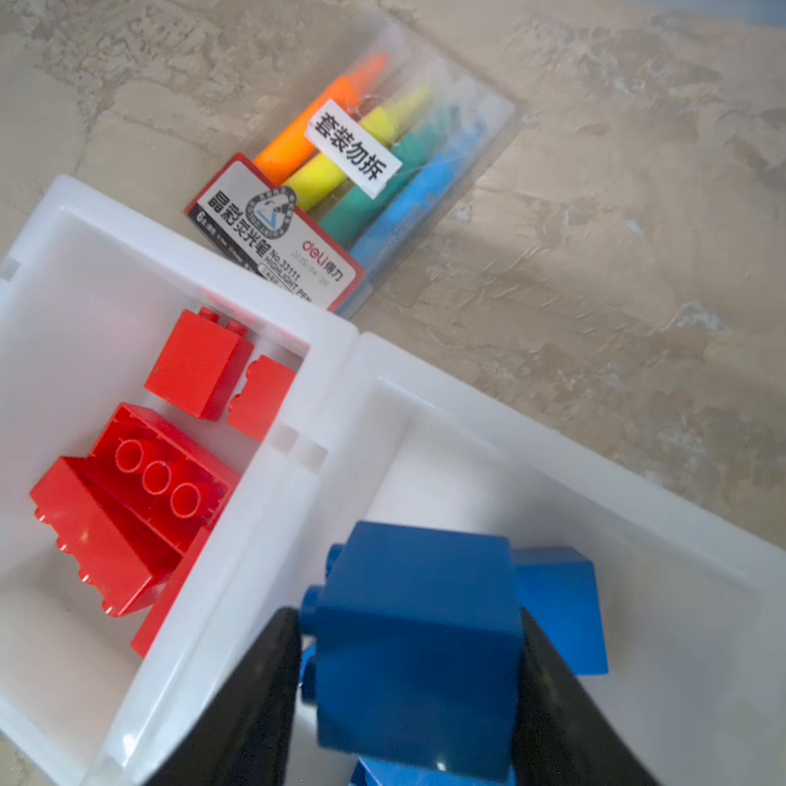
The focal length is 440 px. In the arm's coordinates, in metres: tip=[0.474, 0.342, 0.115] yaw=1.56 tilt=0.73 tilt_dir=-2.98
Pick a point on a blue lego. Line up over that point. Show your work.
Blue lego: pixel (416, 639)
Spot straight below the gripper: (396, 640)
Gap right in the image ~ 0.006 m
Gap up in the image ~ 0.004 m
Image right, in the arm's axes = (cos(yaw), sin(yaw)) = (cos(1.56), sin(1.56)) = (0.011, 1.000)
Image up, in the arm's axes = (-sin(yaw), cos(yaw)) = (-1.000, 0.011)
Move = gap right * image right + gap up * image up = 0.006 * (0.011, 1.000) + 0.004 * (-1.000, 0.011) = (-0.004, 0.006) m
Target = tip + move = (0.474, 0.342) + (-0.004, 0.006) = (0.470, 0.348) m
Distance to move = sqrt((-0.004)**2 + 0.006**2) = 0.007 m
Already lined up (within 0.02 m)? 0.007 < 0.02, so yes
